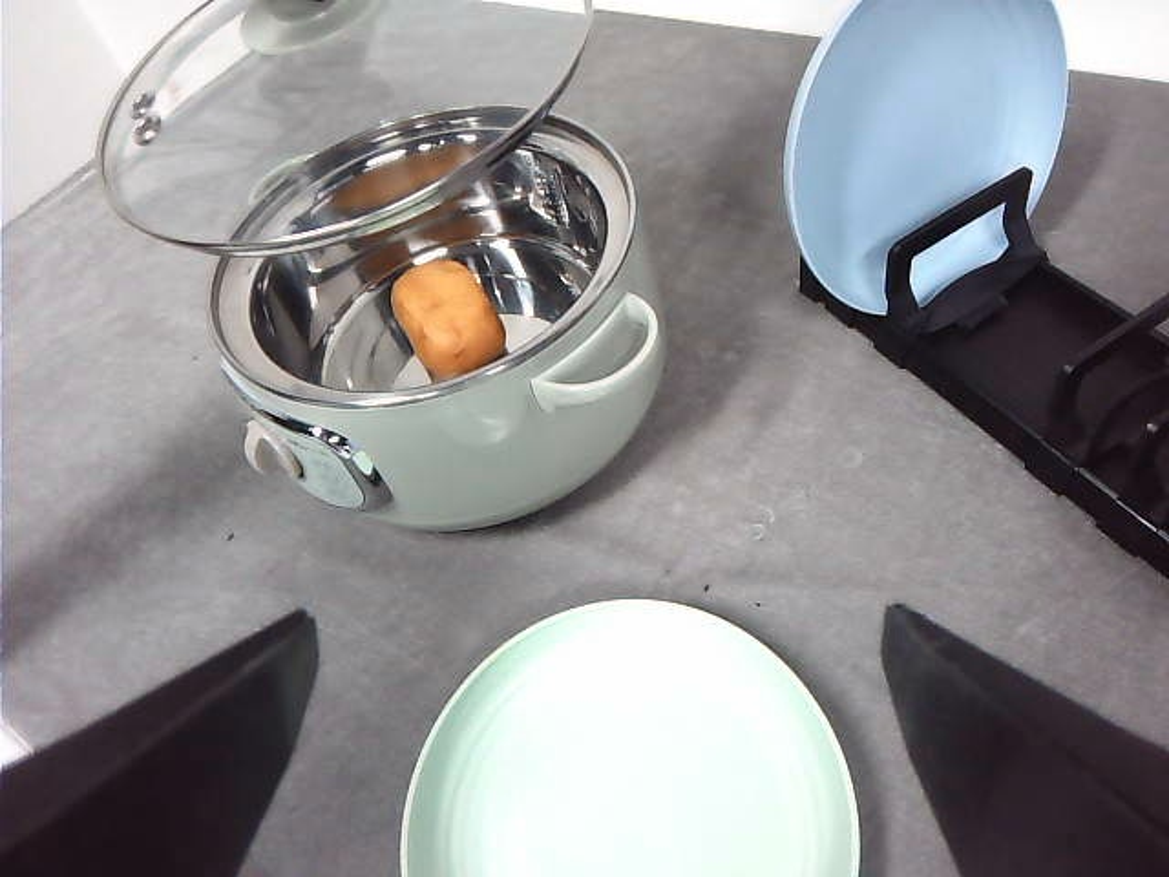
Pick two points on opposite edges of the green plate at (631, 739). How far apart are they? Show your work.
True size: about 18.8 cm
Edge pixels: (430, 738), (833, 738)
Size in the image = 833 - 430 = 403 px
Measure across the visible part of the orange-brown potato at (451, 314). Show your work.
True size: about 5.1 cm
Edge pixels: (410, 337), (487, 295)
Size in the image = sqrt((487 - 410)^2 + (337 - 295)^2) = 88 px
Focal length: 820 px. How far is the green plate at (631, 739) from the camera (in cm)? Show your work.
Depth = focal length * true size / size in the image = 820 * 18.8 / 403 = 38.3 cm
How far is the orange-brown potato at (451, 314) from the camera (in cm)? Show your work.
Depth = focal length * true size / size in the image = 820 * 5.1 / 88 = 47.5 cm
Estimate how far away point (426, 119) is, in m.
0.512
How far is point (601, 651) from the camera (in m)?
0.423
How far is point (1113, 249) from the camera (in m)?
0.539
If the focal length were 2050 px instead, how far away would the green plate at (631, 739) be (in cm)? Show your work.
Depth = focal length * true size / size in the image = 2050 * 18.8 / 403 = 95.6 cm
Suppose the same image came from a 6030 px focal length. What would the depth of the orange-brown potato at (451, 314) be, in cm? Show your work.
Depth = focal length * true size / size in the image = 6030 * 5.1 / 88 = 349.5 cm
